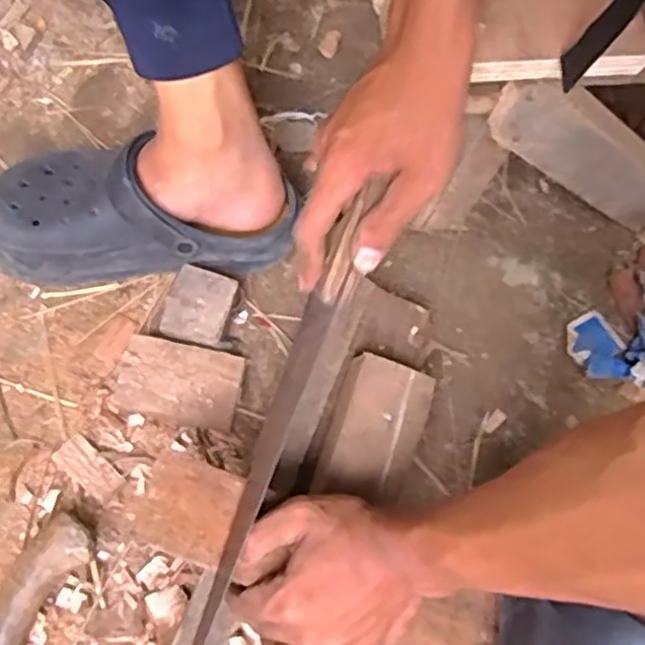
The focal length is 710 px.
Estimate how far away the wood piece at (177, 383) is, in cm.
58.5
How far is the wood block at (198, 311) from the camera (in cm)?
61.1
